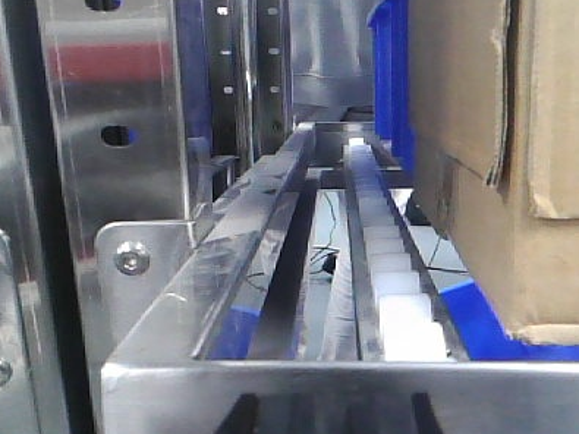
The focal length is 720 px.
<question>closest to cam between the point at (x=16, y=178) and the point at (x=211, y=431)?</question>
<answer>Between the point at (x=16, y=178) and the point at (x=211, y=431), the one more in the foreground is the point at (x=211, y=431).</answer>
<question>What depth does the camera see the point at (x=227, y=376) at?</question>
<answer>The range from the camera to the point at (x=227, y=376) is 13.5 cm.</answer>
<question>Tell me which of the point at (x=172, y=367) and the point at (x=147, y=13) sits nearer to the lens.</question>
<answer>For the point at (x=172, y=367) versus the point at (x=147, y=13), closer to the camera is the point at (x=172, y=367).</answer>
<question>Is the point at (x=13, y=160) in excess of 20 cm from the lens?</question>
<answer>yes</answer>
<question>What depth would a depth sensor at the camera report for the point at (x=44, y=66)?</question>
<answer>The scene depth at the point at (x=44, y=66) is 26.8 cm.</answer>
